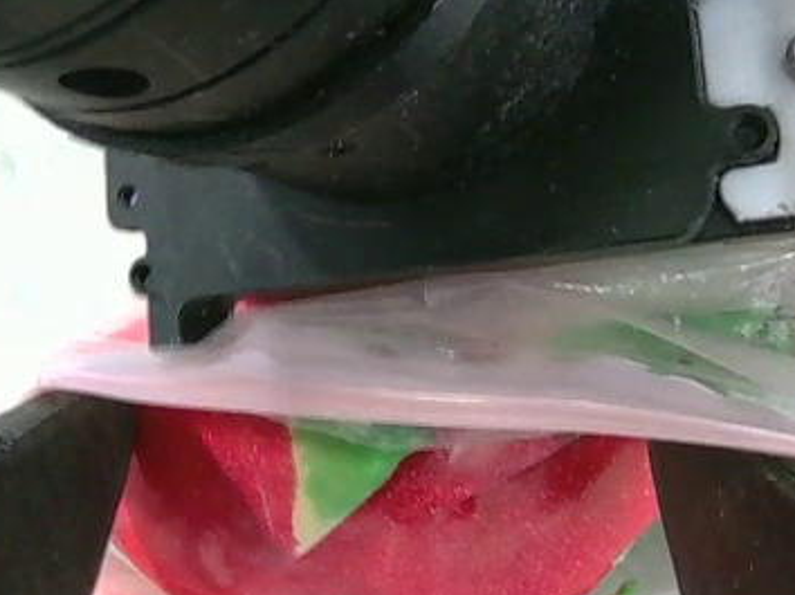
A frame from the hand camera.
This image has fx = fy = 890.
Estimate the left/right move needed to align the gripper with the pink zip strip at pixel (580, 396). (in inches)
1.0 inches to the right.
